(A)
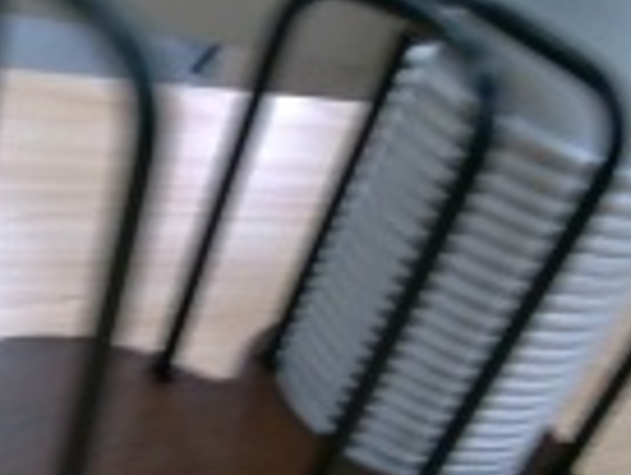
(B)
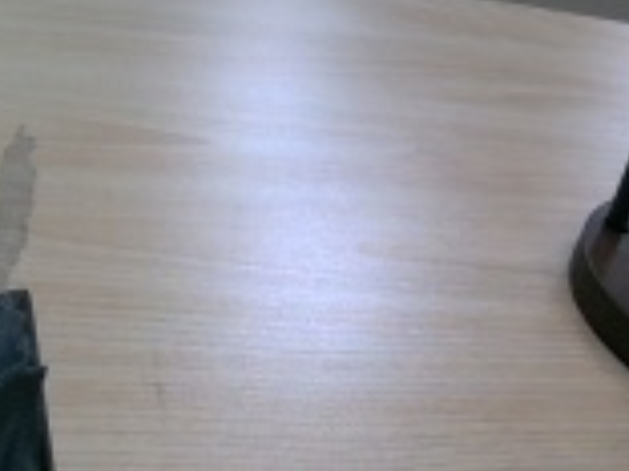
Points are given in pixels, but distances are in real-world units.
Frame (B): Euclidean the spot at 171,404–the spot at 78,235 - 0.06 m
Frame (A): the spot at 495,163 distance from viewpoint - 0.24 m
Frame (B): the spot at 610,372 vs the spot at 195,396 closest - The spot at 195,396
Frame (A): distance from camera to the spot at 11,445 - 0.23 m
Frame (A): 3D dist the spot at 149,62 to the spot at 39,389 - 0.13 m
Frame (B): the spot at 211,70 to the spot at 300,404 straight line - 0.17 m
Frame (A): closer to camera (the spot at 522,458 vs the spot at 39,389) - The spot at 39,389
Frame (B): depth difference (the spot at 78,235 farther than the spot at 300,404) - 0.04 m
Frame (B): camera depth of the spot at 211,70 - 0.32 m
